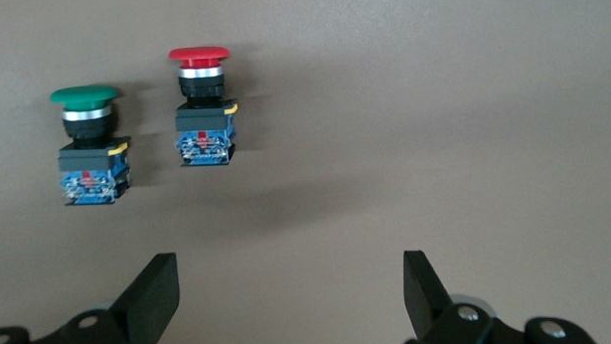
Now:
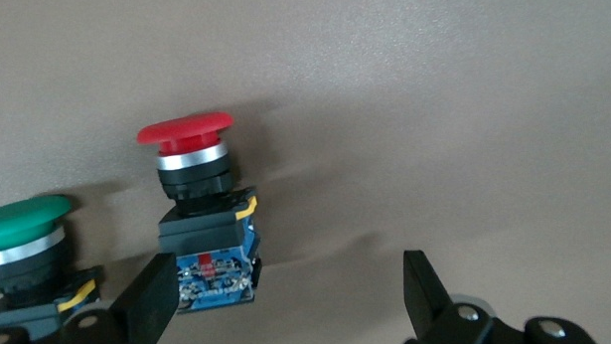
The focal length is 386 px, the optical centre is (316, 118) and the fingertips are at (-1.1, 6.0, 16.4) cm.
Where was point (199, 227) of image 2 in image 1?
[200, 115]
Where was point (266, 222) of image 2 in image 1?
[242, 122]
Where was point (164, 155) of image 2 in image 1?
[184, 68]
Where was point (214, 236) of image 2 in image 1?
[209, 122]
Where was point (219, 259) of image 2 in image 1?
[210, 136]
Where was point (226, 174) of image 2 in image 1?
[221, 86]
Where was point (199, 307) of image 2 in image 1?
[194, 164]
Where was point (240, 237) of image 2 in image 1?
[225, 125]
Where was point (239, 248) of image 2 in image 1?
[224, 131]
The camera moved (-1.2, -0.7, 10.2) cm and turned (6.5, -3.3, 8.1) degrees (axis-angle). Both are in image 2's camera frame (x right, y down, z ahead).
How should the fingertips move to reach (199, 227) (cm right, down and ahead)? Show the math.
Same point in image 1: (200, 115)
Lens distortion: small
Without the rotation = (200, 115) rotated by (-6.5, 3.3, -8.1) degrees = (227, 173)
Disparity in y = 173 - 227 = -54 px
Pixels from centre = 173 - 118 = 55 px
Depth = (focal length · move down - pixels from centre · move ahead) / disparity = (386 · (-0.7) - 55 · 10.2) / (-54) = (-270.2 - 561) / (-54) = -831.2 / (-54) = 15.4 cm
Right of the camera = (x - centre x) · depth / focal length = (199 - 316) · 15.4 / 386 = -4.7 cm
Down from the camera = (y - centre y) · depth / focal length = (227 - 118) · 15.4 / 386 = 4.3 cm
From the fingertips = (right, down, depth) - fingertips = (-4.7, 4.3, 15.4) - (-1.1, 6.0, 16.4) = (-3.6, -1.7, -1.0) cm
Between the fingers? maybe
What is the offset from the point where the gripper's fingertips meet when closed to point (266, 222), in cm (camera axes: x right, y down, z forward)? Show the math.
Same point in image 1: (242, 122)
Lens distortion: small
Without the rotation = (242, 122) rotated by (-6.5, 3.3, -8.1) degrees = (269, 175)
Disparity in y = 175 - 222 = -47 px
Pixels from centre = 175 - 118 = 57 px
Depth = (focal length · move down - pixels from centre · move ahead) / disparity = (386 · (-0.7) - 57 · 10.2) / (-47) = (-270.2 - 581.4) / (-47) = -851.6 / (-47) = 18.1 cm
Right of the camera = (x - centre x) · depth / focal length = (266 - 316) · 18.1 / 386 = -2.3 cm
Down from the camera = (y - centre y) · depth / focal length = (222 - 118) · 18.1 / 386 = 4.9 cm
From the fingertips = (right, down, depth) - fingertips = (-2.3, 4.9, 18.1) - (-1.1, 6.0, 16.4) = (-1.2, -1.1, 1.7) cm
Between the fingers? no
